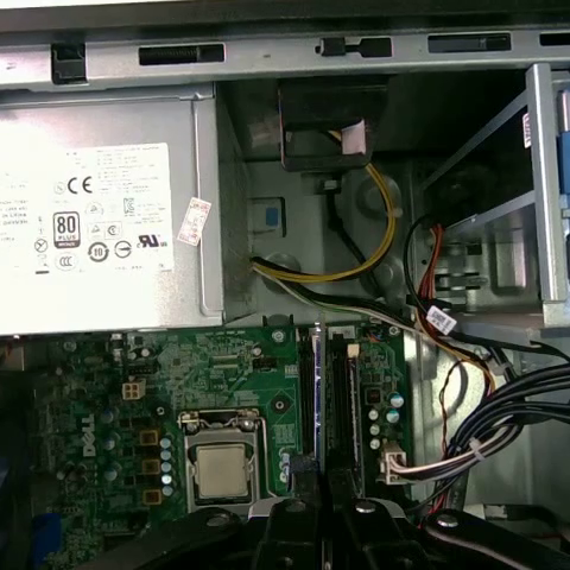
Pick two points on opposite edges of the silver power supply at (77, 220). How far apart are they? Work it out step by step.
Physical span: about 7.9 cm
Edge pixels: (72, 94), (82, 331)
Span in pixels = sqrt((82 - 72)^2 + (331 - 94)^2) = 237 px
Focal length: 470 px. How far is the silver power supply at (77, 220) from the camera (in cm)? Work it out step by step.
Depth = focal length * physical span / span in pixels = 470 * 7.9 / 237 = 15.7 cm
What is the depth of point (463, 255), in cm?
30.3
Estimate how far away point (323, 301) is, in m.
0.295
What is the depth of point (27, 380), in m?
0.265
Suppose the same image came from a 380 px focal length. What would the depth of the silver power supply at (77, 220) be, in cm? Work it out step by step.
Depth = focal length * physical span / span in pixels = 380 * 7.9 / 237 = 12.7 cm
